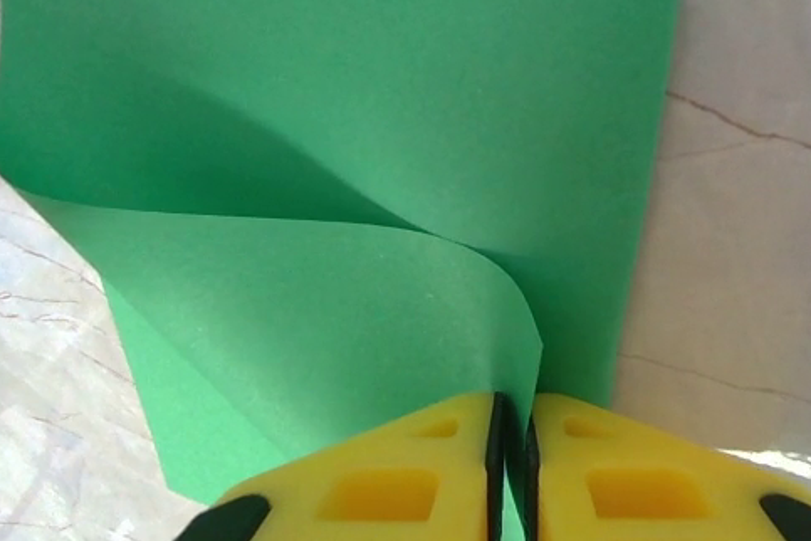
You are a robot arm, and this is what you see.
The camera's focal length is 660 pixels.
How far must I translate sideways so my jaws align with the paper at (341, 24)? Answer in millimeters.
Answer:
left 20 mm
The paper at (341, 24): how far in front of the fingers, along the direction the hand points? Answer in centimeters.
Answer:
0.9 cm
